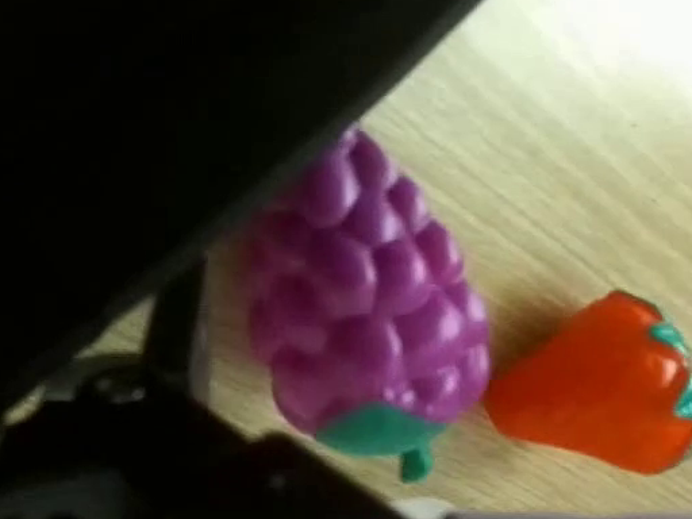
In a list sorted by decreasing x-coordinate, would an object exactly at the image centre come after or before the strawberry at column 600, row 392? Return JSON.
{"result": "after"}
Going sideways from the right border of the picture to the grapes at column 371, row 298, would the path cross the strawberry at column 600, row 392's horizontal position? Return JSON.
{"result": "yes"}
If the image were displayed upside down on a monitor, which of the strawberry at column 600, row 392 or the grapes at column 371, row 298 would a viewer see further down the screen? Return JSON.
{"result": "the grapes"}
